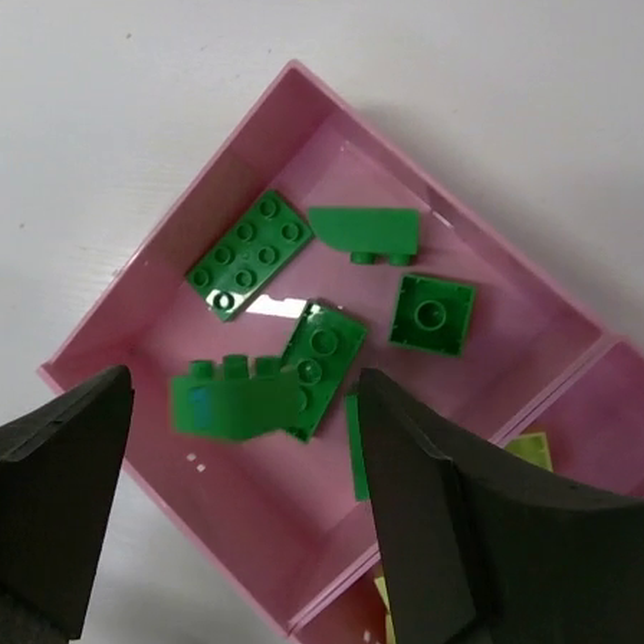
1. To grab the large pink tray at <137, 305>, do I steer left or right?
left
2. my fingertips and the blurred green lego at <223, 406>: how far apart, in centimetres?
3.5
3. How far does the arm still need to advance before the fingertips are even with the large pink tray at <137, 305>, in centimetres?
9.1
